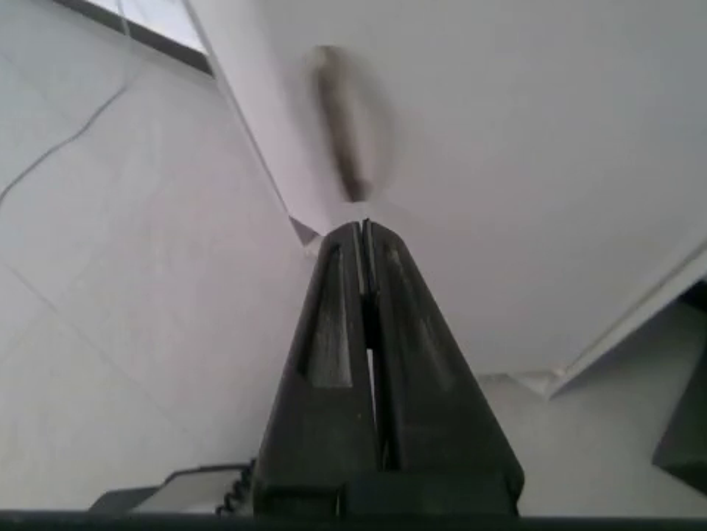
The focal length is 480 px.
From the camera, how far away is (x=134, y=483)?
0.99 m

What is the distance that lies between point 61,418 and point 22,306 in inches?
13.25

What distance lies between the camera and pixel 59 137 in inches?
54.40

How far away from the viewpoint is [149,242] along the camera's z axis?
1.19m

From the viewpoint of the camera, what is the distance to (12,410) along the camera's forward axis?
1113 millimetres

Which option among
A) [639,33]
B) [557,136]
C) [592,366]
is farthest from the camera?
[592,366]

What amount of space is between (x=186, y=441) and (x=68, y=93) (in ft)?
3.71

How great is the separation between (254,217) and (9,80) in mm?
1086

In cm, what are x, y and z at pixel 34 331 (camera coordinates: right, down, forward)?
(-81.0, 16.6, 117.8)

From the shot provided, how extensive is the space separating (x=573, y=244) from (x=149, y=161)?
44.79 inches

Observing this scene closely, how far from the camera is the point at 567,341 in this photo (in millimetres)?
664

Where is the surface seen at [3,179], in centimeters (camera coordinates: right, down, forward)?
(-104.5, -25.8, 137.8)

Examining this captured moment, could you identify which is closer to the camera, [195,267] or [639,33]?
[639,33]

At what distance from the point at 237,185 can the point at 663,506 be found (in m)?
1.06

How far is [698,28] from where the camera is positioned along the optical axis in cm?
26.8

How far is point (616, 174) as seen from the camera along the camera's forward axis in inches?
15.02

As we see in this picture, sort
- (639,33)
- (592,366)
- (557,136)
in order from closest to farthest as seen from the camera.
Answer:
(639,33) → (557,136) → (592,366)

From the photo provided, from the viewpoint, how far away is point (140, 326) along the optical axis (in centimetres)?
112.1

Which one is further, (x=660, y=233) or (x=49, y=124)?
(x=49, y=124)

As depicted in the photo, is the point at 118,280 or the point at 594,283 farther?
the point at 118,280

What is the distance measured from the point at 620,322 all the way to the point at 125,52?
1518mm

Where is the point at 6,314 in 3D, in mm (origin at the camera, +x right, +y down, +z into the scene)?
(-911, 129, 1214)

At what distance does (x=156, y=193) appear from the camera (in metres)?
1.24
